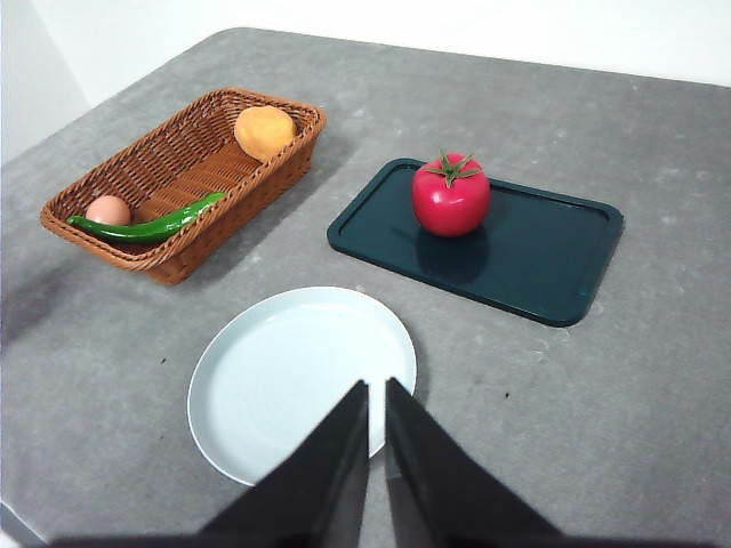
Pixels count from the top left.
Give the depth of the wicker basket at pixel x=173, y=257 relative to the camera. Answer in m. 0.486 metres
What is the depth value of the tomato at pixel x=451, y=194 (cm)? 46.6 centimetres
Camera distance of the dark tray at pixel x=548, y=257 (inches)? 19.0 inches
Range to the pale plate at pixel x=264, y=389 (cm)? 42.3 centimetres
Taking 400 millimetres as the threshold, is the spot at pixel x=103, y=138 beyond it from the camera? Yep
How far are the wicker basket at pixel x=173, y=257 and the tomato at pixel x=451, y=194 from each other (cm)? 26.6 centimetres
